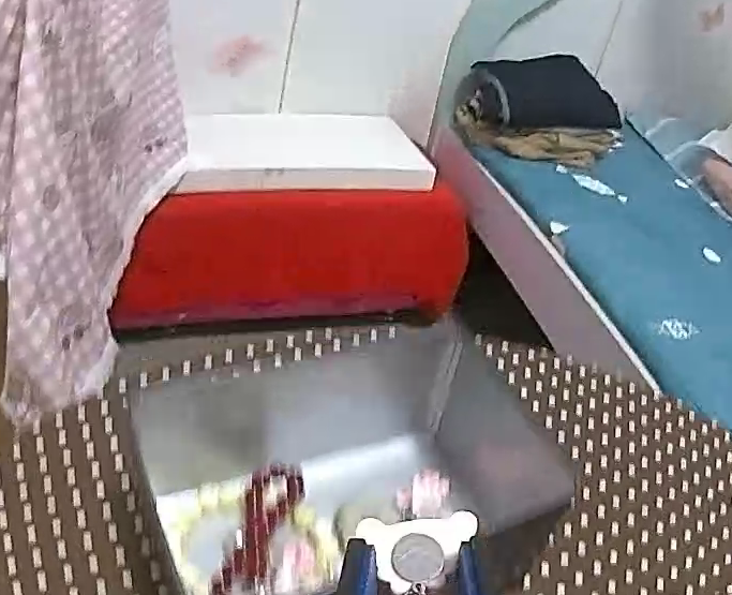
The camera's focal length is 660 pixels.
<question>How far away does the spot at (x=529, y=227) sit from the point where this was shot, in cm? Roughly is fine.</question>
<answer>About 123 cm from the camera.</answer>
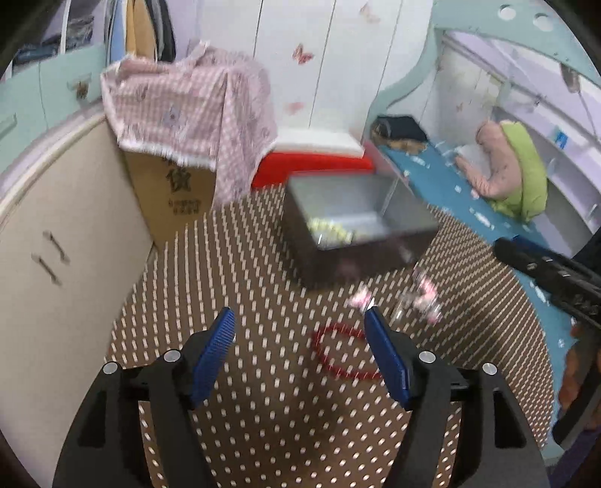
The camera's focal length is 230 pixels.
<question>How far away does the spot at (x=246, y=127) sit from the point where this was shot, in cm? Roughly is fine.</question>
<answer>About 74 cm from the camera.</answer>
